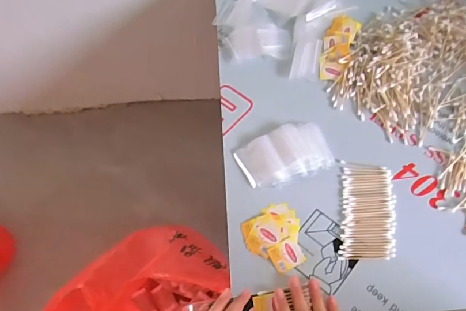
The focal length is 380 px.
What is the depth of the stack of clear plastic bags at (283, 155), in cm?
58.0
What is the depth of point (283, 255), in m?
0.520
